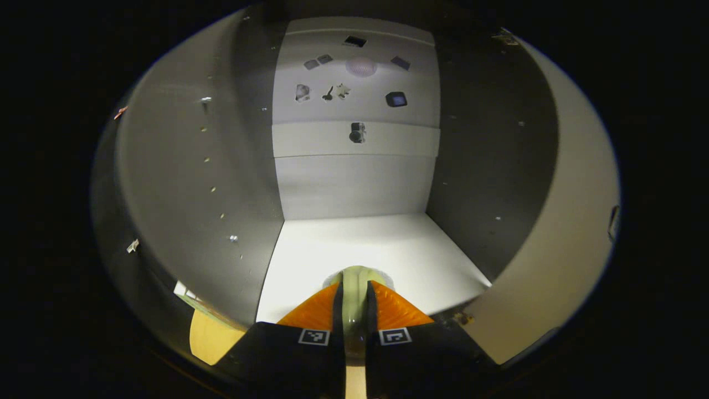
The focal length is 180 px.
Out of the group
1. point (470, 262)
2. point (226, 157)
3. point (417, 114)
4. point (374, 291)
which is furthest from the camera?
point (417, 114)

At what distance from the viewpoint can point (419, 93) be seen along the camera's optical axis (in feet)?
0.947

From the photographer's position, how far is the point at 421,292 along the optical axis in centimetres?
20.2

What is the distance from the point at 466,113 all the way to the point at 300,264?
1.360ft

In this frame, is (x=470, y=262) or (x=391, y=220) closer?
(x=470, y=262)

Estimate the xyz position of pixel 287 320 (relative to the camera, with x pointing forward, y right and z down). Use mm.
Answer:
(74, -37, 76)

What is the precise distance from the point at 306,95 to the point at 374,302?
370mm

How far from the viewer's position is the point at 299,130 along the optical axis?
0.300 metres

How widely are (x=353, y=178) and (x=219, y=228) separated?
271 millimetres

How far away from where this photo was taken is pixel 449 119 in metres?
0.287

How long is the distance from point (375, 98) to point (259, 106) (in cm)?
21.5

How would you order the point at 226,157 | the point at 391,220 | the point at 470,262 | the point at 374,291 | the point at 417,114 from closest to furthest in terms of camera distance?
the point at 374,291, the point at 226,157, the point at 470,262, the point at 417,114, the point at 391,220

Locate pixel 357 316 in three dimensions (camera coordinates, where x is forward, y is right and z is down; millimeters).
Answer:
(95, 3, 85)

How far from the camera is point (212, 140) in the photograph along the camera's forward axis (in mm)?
117

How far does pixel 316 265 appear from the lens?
26.1cm

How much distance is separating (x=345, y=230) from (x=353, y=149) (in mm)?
183

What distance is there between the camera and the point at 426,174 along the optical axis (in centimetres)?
37.3

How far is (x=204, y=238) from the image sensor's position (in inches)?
4.26

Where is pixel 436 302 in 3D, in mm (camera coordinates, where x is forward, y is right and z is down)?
(178, 108, 148)

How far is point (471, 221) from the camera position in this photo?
0.259 m

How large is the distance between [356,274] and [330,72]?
37.9 cm

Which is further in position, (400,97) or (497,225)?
(400,97)
